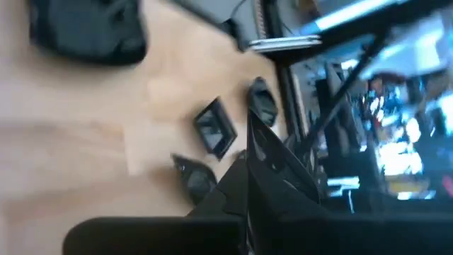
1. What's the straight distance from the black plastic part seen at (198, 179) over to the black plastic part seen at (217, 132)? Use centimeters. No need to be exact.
Approx. 7 centimeters
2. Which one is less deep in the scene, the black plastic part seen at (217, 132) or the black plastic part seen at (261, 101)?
The black plastic part seen at (217, 132)
